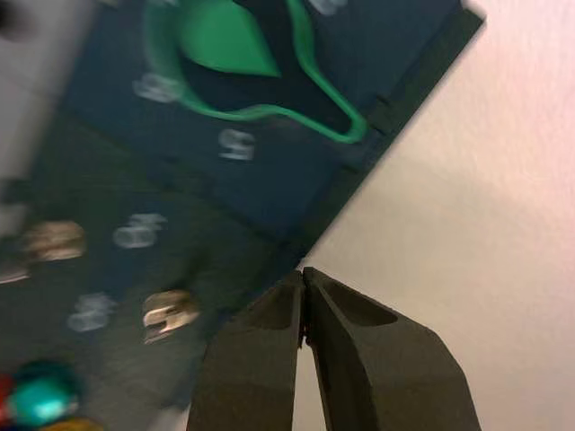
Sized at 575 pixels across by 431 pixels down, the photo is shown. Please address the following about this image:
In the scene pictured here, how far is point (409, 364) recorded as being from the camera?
0.241 feet

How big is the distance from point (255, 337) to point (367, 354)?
0.078 feet

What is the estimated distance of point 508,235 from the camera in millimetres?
236

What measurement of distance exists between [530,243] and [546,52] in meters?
0.111

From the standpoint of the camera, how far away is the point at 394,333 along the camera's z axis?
8.5 centimetres

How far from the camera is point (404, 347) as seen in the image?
7.9 cm

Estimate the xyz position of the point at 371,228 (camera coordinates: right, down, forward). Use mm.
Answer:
(52, 8, 238)

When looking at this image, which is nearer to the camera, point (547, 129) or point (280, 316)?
point (280, 316)

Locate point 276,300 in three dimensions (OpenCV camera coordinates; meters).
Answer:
(-0.003, 0.023, 0.105)

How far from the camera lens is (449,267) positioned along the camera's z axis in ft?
0.803

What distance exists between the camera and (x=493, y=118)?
0.701 ft

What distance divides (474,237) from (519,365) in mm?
105

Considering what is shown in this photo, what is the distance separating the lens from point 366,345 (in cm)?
8.0

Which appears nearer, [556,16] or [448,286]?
[556,16]

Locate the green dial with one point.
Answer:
(249,55)

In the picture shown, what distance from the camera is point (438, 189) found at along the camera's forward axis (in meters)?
0.229

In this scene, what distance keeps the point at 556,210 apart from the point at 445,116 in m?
0.091
